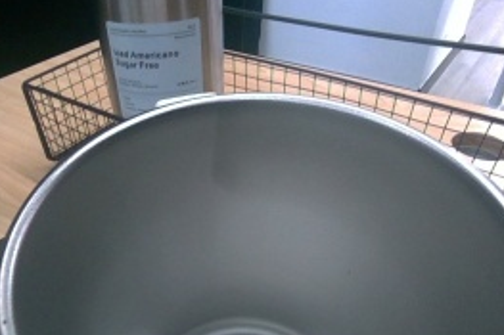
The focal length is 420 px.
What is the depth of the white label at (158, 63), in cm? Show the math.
Physical span: about 5.9 cm
Edges: (113, 70), (200, 57)
Span in the image = sqrt((200 - 113)^2 + (70 - 57)^2) = 88 px
Distance = focal length * physical span / span in the image = 420 * 5.9 / 88 = 28.2 cm
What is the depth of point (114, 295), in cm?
9.7
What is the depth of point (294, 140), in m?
0.096
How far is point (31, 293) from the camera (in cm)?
7.1
